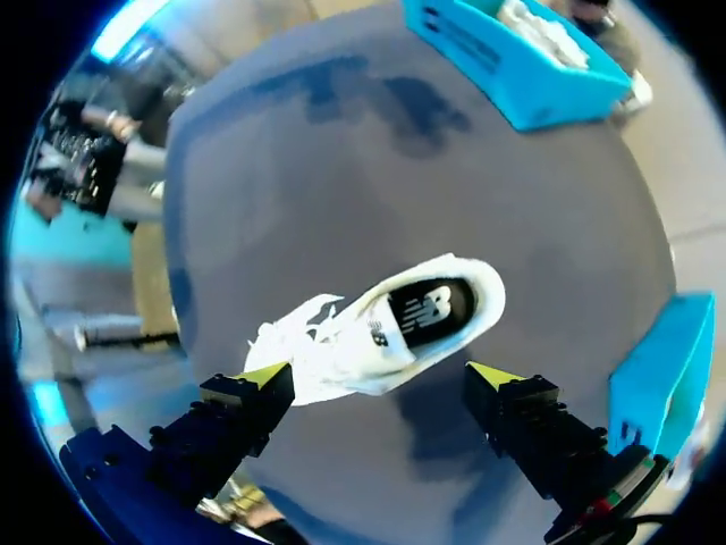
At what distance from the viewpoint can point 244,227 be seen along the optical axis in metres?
0.30

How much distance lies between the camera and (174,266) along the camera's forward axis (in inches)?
12.56

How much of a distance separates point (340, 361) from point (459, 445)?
219mm

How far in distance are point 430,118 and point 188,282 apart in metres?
0.46

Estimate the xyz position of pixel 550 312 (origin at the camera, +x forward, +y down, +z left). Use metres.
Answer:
(0.247, 0.043, -0.221)

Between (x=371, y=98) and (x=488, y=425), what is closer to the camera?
(x=488, y=425)

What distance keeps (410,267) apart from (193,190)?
1.366 ft

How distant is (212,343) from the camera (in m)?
0.30

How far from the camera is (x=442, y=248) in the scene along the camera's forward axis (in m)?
0.27

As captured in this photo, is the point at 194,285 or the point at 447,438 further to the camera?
the point at 194,285

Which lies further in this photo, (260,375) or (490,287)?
(490,287)

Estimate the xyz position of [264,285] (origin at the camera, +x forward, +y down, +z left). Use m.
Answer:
(0.292, 0.008, 0.151)

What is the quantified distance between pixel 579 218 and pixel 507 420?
33.8cm

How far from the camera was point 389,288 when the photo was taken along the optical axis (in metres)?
0.19

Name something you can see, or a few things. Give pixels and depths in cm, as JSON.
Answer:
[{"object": "shoe", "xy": [340, 348], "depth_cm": 18.2}]

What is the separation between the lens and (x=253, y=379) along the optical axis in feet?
0.26

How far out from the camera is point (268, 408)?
78 mm

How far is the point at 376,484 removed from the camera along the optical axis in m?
0.26
